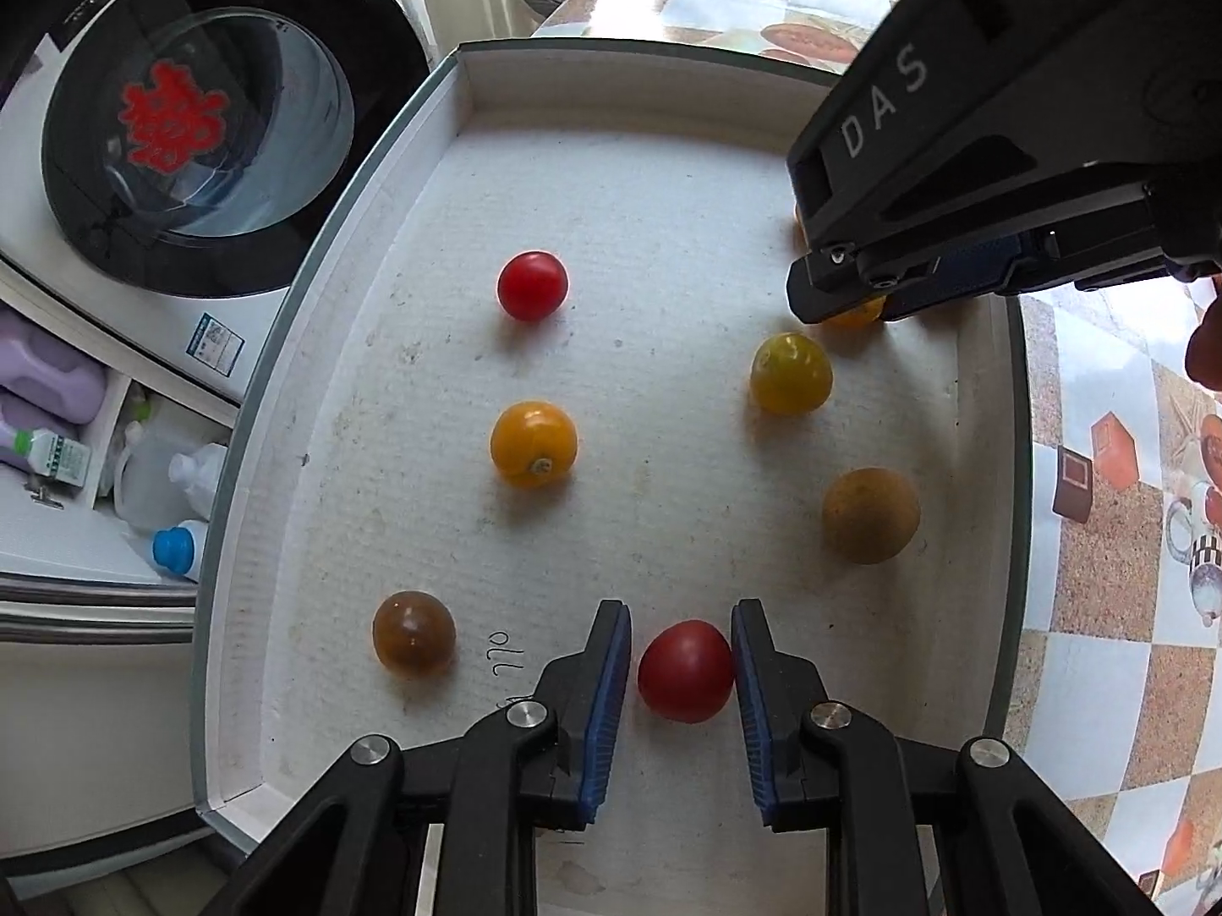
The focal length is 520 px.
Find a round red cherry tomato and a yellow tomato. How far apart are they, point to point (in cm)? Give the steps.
Round red cherry tomato: at (533, 283), depth: about 13.2 cm
Yellow tomato: at (533, 447), depth: about 12.0 cm
Offset across the image: about 4.7 cm
Depth offset = 13.2 - 12.0 = 1.2 cm
Distance = sqrt(offset across the image^2 + depth offset^2) = sqrt(4.7^2 + 1.2^2) = 4.9 cm
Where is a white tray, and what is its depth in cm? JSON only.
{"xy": [636, 161], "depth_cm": 16.4}
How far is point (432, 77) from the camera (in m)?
0.14
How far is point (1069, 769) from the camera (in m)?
0.13
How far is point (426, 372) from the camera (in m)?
0.14
